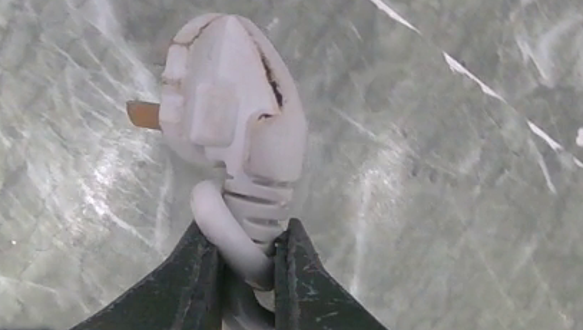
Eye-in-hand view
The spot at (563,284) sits 0.241 metres from the camera.
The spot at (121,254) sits 0.215 metres from the camera.
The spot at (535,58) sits 0.210 metres from the camera.
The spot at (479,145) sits 0.218 metres from the camera.
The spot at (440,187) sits 0.221 metres from the camera.
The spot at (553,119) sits 0.219 metres from the camera.
